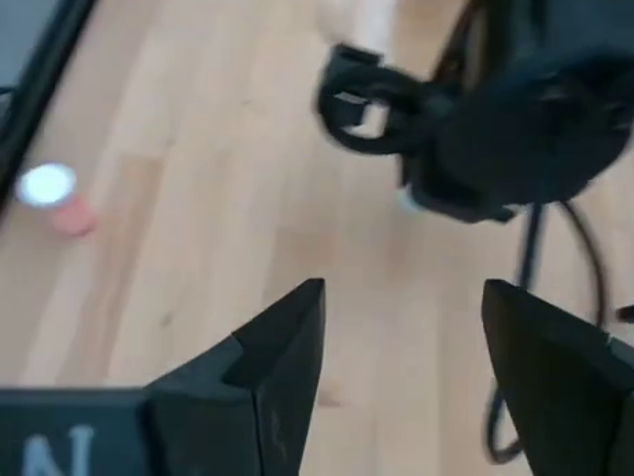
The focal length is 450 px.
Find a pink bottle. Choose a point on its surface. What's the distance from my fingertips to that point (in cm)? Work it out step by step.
Where the fingertips would meet: pixel (407, 303), depth ≈ 10.9 cm
Pink bottle: pixel (47, 183), depth ≈ 26.7 cm
Ahead = object depth − fingertip depth = 26.7 − 10.9 = 15.8 cm
Right of the fingertips ≈ -20.3 cm
Down from the fingertips ≈ -4.5 cm
Straight-line distance = √(ahead² + right² + down²) = √(15.8² + (-20.3)² + (-4.5)²) = 26.1 cm
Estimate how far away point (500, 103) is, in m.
0.152
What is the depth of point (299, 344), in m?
0.080
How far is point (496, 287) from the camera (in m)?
0.100
